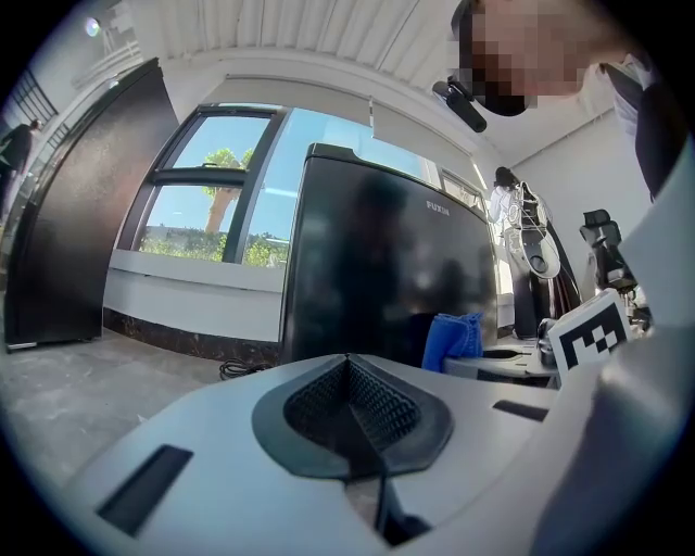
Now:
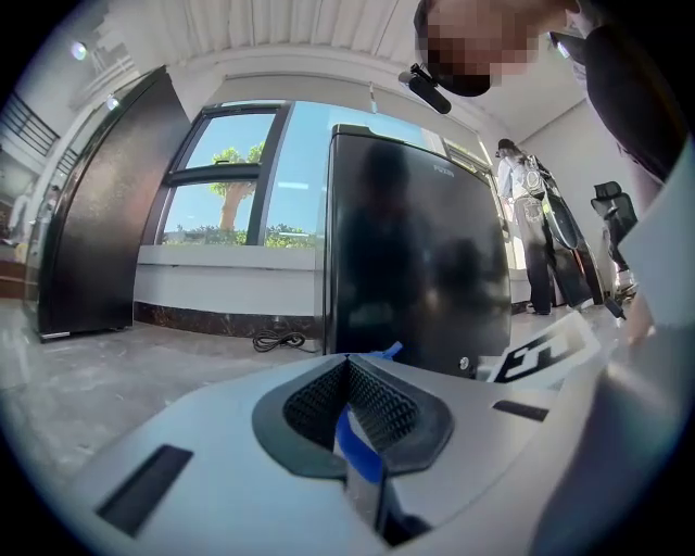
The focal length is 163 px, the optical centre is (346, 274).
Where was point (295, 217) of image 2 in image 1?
[282, 227]
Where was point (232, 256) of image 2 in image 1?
[205, 272]
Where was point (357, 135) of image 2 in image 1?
[332, 158]
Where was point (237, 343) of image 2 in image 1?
[204, 368]
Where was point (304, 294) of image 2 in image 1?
[273, 319]
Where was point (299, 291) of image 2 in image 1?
[269, 315]
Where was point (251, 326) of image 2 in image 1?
[220, 349]
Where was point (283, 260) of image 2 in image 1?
[258, 280]
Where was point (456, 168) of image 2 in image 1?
[453, 205]
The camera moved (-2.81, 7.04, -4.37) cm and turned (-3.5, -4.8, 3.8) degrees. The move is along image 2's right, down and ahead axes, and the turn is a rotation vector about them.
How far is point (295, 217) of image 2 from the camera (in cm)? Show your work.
In image 1: (282, 227)
Lens distortion: small
Without the rotation = (282, 227) rotated by (3.5, 4.8, -3.8) degrees = (293, 221)
Parallax in y = 221 − 217 = 4 px, too small to triangulate
Depth by eye ≈ 107.4 cm
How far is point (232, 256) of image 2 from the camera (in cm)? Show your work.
In image 1: (205, 272)
Lens distortion: too large to triangulate
Depth by eye ≈ 62.3 cm
